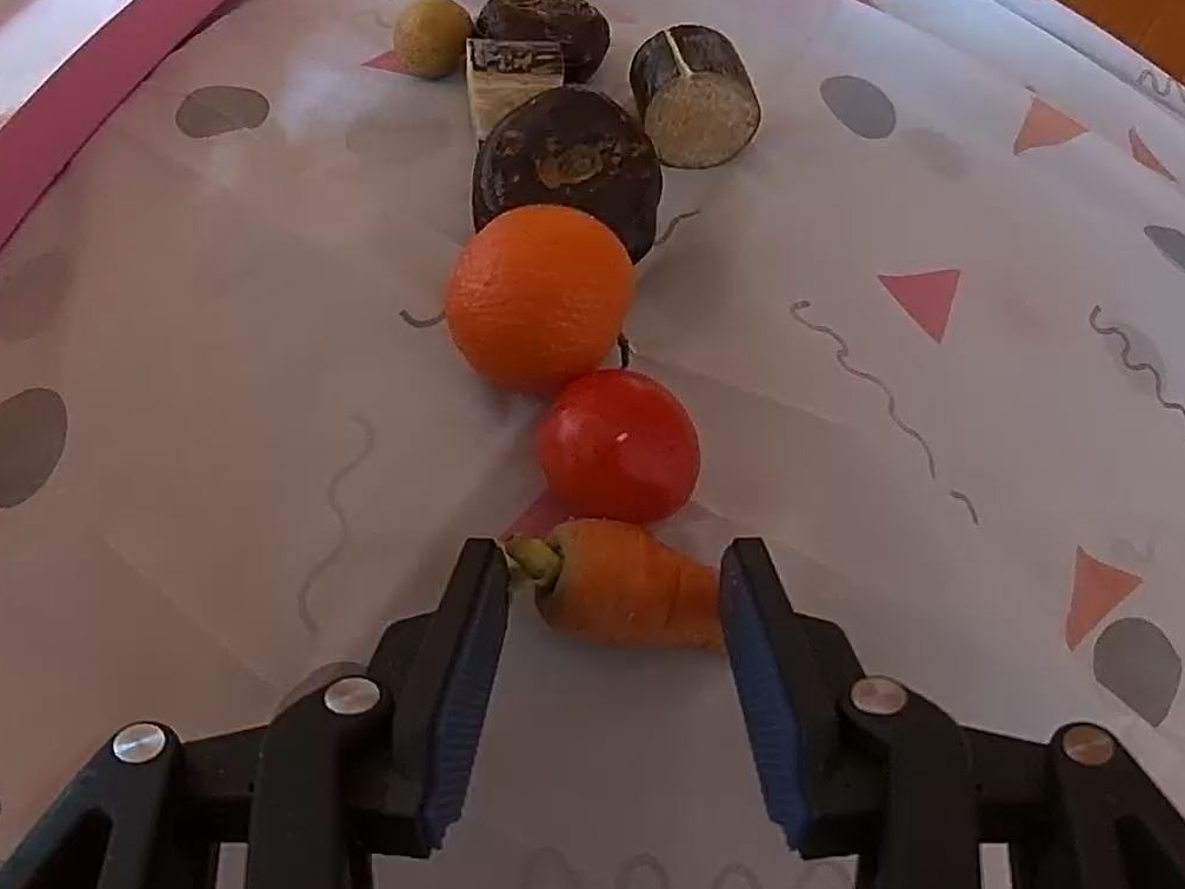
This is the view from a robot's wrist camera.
With pixel x growing to the right, is the x of the yellow fruit at pixel (433, 31) minus the x of the red tomato at pixel (616, 445) negative or positive?
negative
Suppose the yellow fruit at pixel (433, 31) and the red tomato at pixel (616, 445) switched positions. On which side of the yellow fruit at pixel (433, 31) would the red tomato at pixel (616, 445) then be, left or right?
left
Say someone nudges the patterned cloth at pixel (1060, 402) straight toward the middle of the picture. Would it slide left or right?
left
